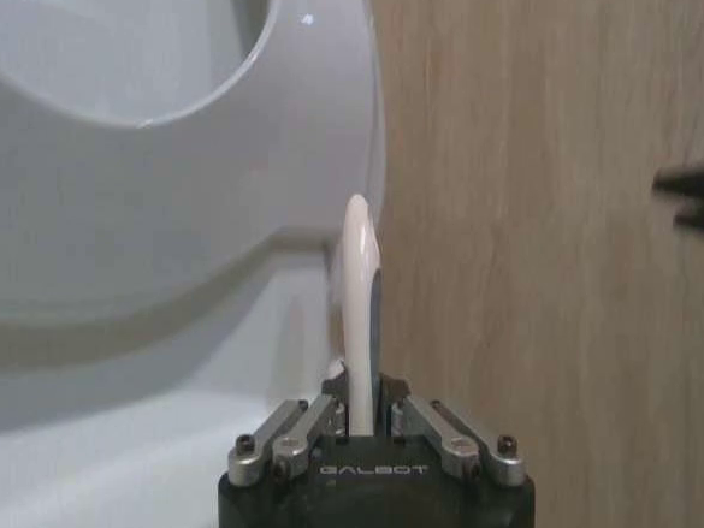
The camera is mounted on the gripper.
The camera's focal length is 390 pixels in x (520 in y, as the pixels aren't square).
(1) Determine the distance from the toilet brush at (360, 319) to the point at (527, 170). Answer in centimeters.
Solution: 38
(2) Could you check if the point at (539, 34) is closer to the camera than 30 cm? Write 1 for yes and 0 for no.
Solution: 0
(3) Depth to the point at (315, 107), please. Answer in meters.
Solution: 0.27
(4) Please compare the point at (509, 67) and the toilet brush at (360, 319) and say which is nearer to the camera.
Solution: toilet brush at (360, 319)
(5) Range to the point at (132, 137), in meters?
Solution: 0.19
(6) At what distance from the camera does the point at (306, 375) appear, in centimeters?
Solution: 30
